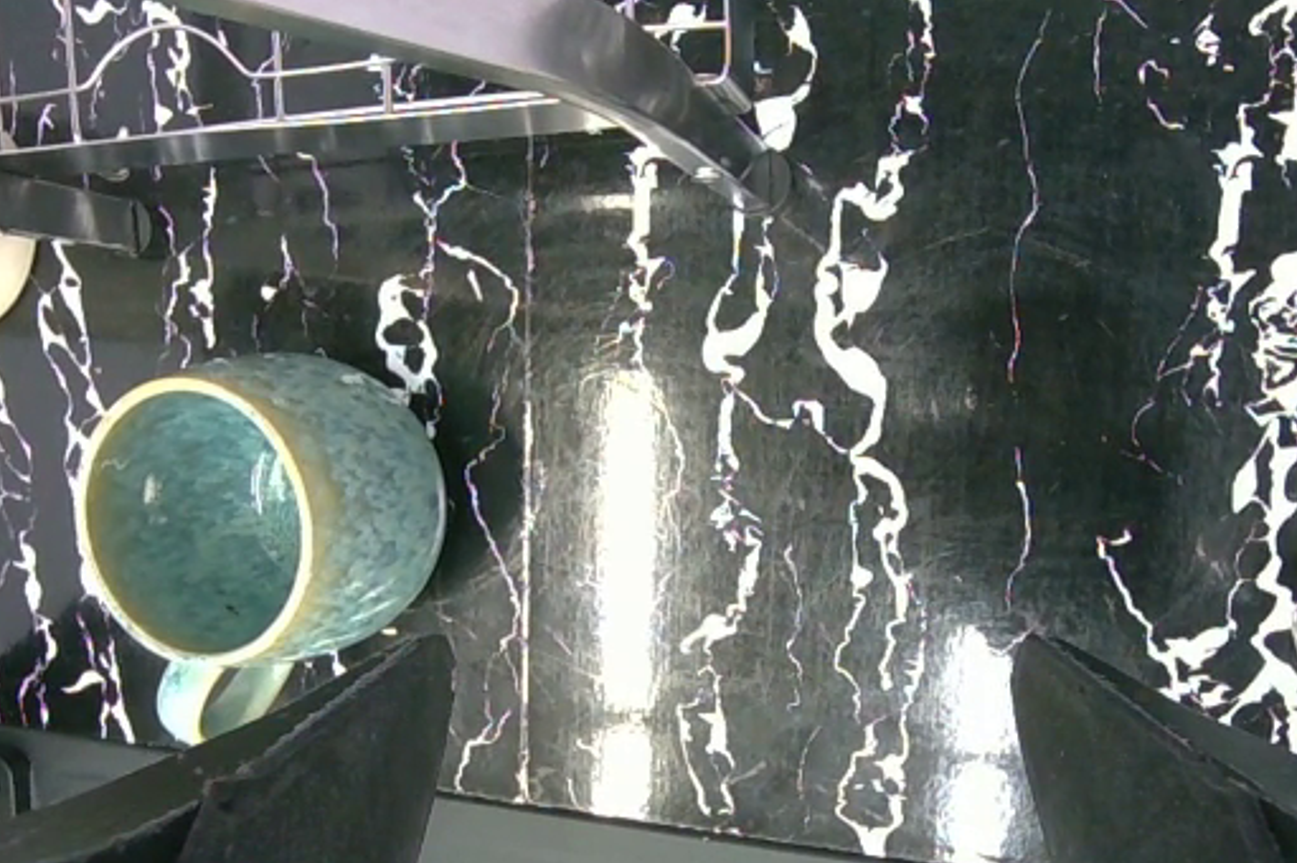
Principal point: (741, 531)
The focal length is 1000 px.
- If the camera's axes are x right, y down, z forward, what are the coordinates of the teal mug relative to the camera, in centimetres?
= [-18.6, -1.5, 38.3]
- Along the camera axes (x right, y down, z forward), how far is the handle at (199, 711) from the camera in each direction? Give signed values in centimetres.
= [-18.7, 6.2, 34.0]
